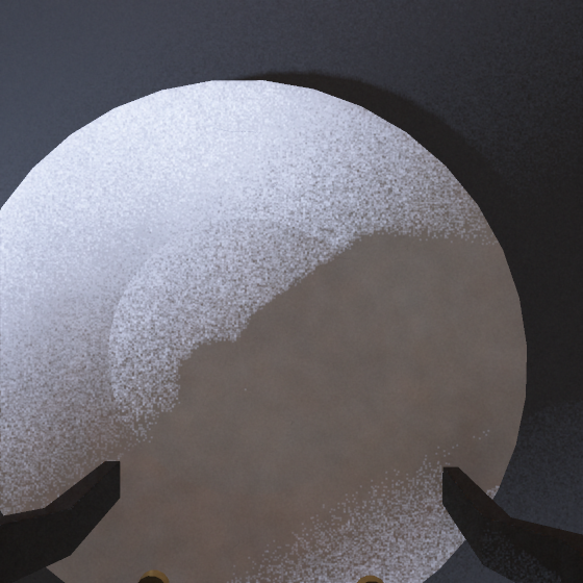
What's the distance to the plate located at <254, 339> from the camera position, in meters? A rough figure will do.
0.12 m

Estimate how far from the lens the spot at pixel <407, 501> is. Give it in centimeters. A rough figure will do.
12 cm

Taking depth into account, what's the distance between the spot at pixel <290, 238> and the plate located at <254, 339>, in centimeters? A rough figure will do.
4 cm

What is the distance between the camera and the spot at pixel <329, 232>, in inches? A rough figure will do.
5 in

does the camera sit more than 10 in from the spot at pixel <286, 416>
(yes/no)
No

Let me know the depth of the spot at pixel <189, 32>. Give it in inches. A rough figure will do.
5 in

